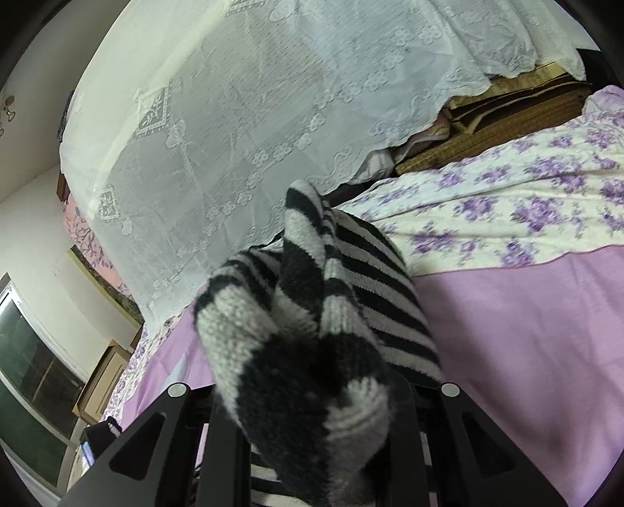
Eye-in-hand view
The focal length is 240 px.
What's the depth of the spot at x=377, y=213 in this frame? Answer in a sentence.
=> The spot at x=377, y=213 appears at a camera distance of 15.1 in.
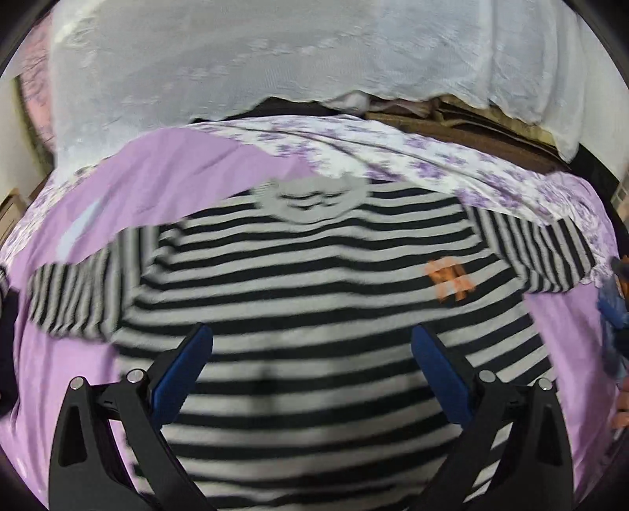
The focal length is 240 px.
What's the depth of the spot at x=419, y=338 in this frame? Answer in a sentence.
=> The spot at x=419, y=338 appears at a camera distance of 4.0 in.
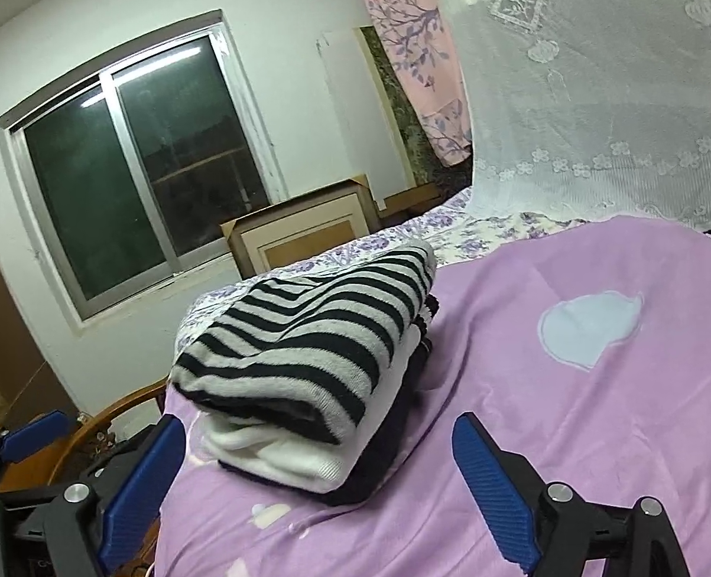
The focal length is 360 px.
What's the depth of the spot at x=246, y=231 in this frame? Answer in a sentence.
=> The spot at x=246, y=231 appears at a camera distance of 58.4 in.
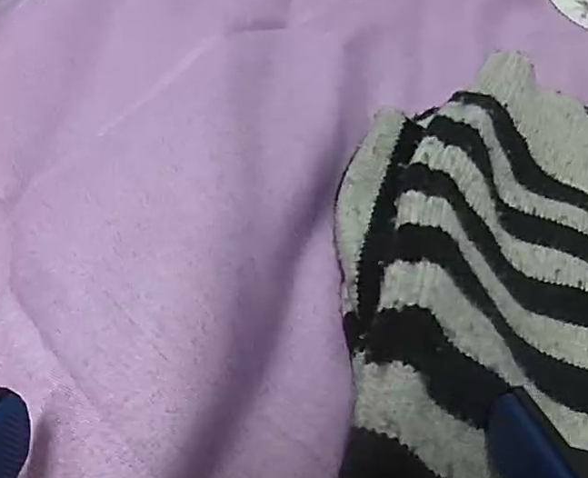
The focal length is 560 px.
What's the depth of the spot at x=498, y=445 in this frame? Answer in a sentence.
=> The spot at x=498, y=445 appears at a camera distance of 4.1 in.
